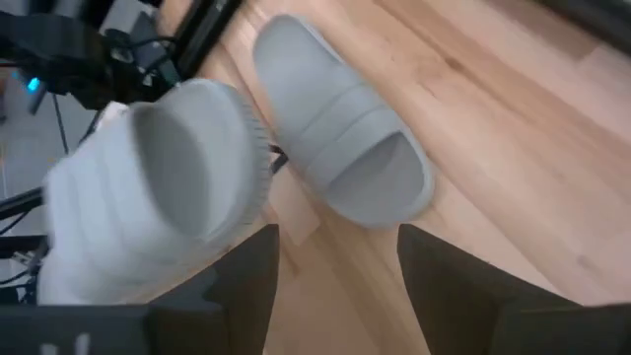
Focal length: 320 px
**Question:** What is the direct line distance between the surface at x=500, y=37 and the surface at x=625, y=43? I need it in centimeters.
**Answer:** 7.4 cm

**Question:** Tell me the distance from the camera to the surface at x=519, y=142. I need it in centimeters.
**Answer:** 23.7 cm

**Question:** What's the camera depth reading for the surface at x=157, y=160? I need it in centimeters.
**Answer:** 17.5 cm

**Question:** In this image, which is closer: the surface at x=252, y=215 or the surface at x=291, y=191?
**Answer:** the surface at x=252, y=215

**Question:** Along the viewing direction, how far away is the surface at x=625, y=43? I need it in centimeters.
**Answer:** 20.4 cm

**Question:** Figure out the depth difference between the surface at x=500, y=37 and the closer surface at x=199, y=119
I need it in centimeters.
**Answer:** 6.6 cm

